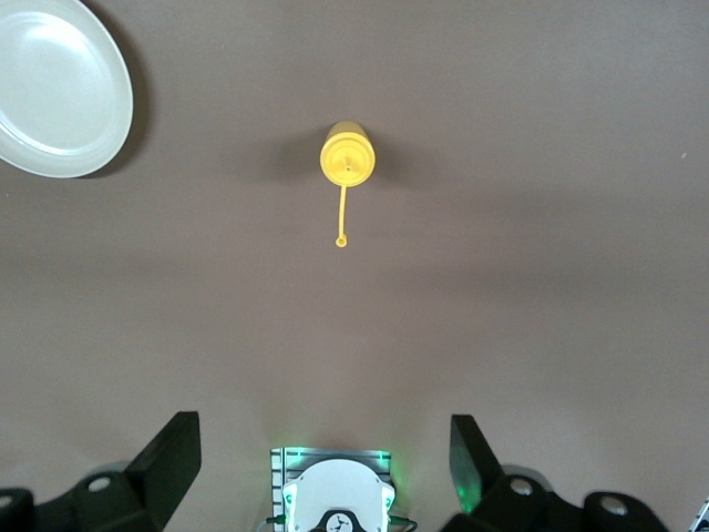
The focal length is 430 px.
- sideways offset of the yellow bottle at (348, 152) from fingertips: right by 0.005 metres
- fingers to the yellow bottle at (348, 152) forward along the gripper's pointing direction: 0.217 metres
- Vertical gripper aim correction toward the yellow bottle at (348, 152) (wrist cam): up
